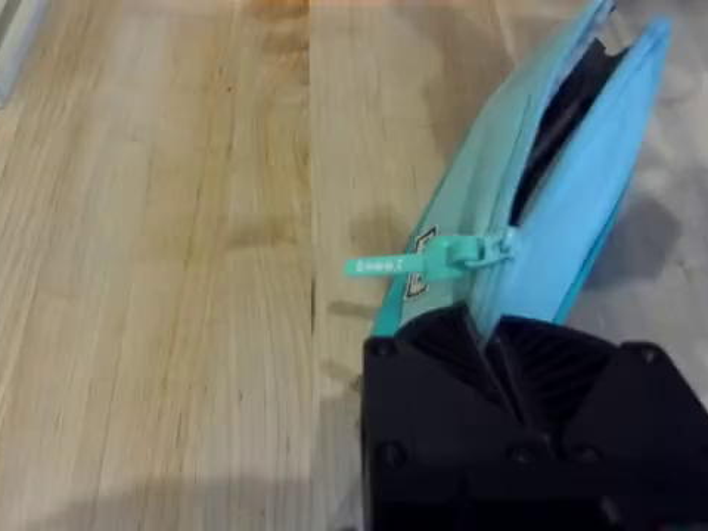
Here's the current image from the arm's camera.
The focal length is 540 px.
How far does the point at (455, 269) lie from the point of view of this shot?
A. 98 millimeters
B. 193 millimeters
B
Could you check which is nearer to the camera, the point at (702, 254) or the point at (161, 488)?
A. the point at (702, 254)
B. the point at (161, 488)
B
What's the extra depth of the point at (251, 382) beyond the point at (581, 219)?
A. 47 millimeters
B. 33 millimeters
C. 16 millimeters
D. 23 millimeters
A
For the point at (428, 341) and the point at (167, 387), which is farther from the camera?
A. the point at (428, 341)
B. the point at (167, 387)
B
